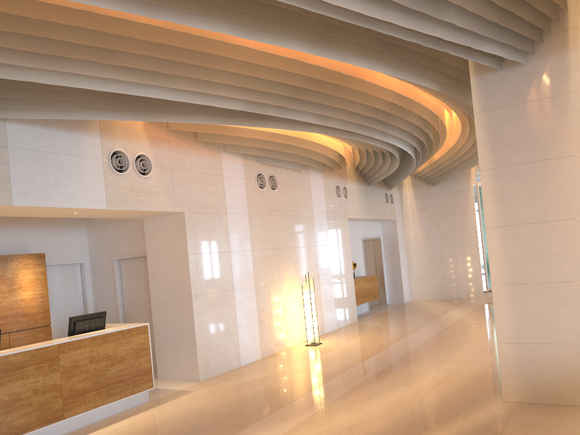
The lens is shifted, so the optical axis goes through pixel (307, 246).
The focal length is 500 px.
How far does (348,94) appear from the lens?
259 inches

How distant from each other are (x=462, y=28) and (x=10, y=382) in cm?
565

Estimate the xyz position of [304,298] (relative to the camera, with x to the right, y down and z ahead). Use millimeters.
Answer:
(-58, 1024, 9838)

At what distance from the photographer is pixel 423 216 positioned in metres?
15.8

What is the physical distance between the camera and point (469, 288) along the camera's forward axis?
15177 millimetres

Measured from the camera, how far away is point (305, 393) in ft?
21.2

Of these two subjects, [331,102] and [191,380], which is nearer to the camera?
[331,102]

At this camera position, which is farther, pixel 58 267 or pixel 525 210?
pixel 58 267

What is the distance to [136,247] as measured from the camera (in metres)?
8.51

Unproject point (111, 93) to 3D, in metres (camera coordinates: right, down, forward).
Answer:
(-2.18, -1.70, 5.58)

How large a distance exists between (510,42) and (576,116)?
1.00 meters

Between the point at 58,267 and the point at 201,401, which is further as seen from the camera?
the point at 58,267

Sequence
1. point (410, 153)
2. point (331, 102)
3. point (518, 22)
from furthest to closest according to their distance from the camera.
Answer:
1. point (410, 153)
2. point (331, 102)
3. point (518, 22)

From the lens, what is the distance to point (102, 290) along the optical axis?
899 cm

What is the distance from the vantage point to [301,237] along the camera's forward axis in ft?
34.8

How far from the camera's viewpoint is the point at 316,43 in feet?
14.5

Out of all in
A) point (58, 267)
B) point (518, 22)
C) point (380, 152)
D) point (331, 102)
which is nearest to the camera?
point (518, 22)

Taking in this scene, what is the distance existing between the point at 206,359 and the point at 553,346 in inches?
194

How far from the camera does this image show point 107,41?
4.43 meters

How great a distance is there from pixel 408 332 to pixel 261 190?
4.12 metres

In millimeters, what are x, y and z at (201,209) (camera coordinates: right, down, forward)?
(-1688, -584, 7998)

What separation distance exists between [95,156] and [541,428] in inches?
231

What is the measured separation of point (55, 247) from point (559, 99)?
25.7 ft
